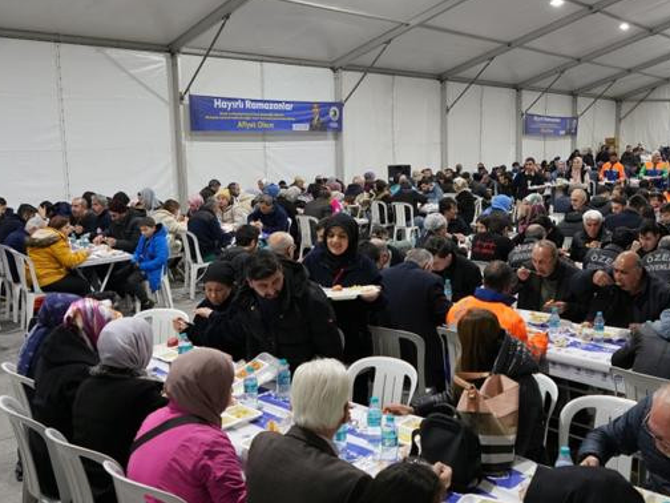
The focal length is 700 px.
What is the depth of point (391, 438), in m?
3.178
